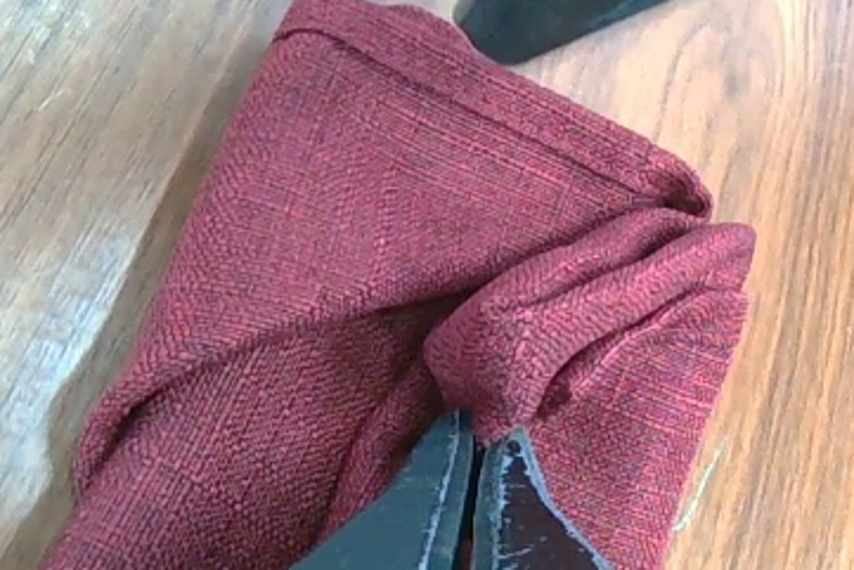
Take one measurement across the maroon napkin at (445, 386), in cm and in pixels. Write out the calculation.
Actual size ≈ 9.4 cm
Opposite edges: (161, 288), (687, 471)
Apparent size = √((687 − 161)² + (471 − 288)²) = 557 px
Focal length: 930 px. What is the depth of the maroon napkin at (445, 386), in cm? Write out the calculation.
Depth = focal length × actual size / apparent size = 930 × 9.4 / 557 = 15.7 cm
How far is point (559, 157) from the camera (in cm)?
16.3
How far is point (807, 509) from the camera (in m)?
0.21
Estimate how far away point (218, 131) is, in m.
0.15
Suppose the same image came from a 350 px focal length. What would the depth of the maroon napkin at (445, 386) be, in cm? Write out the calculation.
Depth = focal length × actual size / apparent size = 350 × 9.4 / 557 = 5.9 cm
